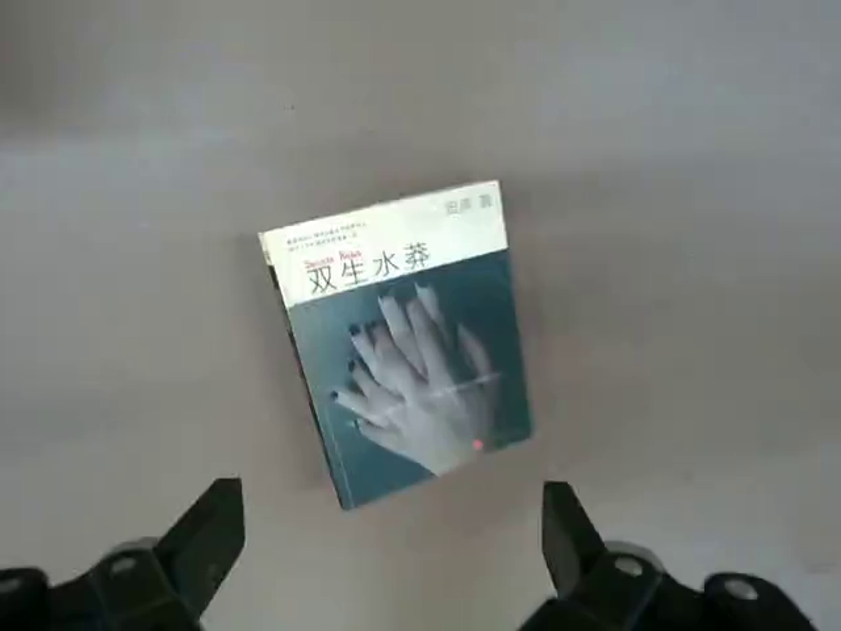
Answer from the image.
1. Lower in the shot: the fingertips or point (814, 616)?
Point (814, 616).
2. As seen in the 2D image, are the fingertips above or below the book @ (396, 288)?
Below.
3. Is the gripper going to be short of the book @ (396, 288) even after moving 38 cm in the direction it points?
Nope.
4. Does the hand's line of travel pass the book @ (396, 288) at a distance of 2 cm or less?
Nope.
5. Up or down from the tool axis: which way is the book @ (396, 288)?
Up.
